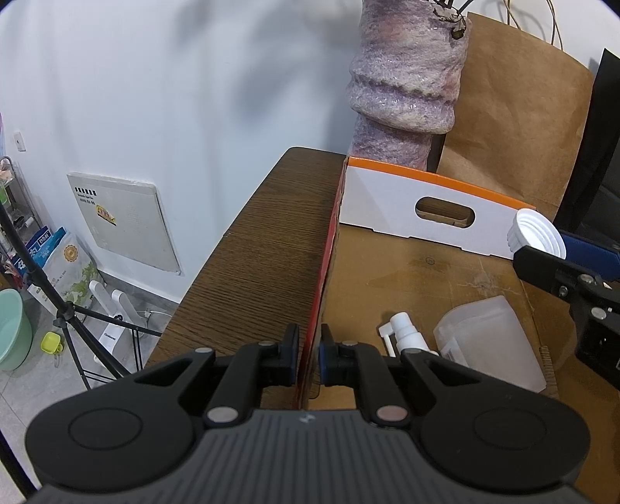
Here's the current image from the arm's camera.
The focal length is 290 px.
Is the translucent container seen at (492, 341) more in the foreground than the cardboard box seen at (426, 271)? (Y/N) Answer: Y
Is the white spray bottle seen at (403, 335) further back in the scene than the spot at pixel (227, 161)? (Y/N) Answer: N
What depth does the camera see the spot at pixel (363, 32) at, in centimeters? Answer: Depth: 23.3 cm.
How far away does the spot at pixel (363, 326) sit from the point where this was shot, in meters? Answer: 0.218 m from the camera.
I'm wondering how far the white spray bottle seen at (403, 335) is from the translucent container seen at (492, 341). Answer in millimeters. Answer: About 65 mm.
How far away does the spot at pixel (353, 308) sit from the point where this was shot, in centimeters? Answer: It's roughly 22.9 cm from the lens.
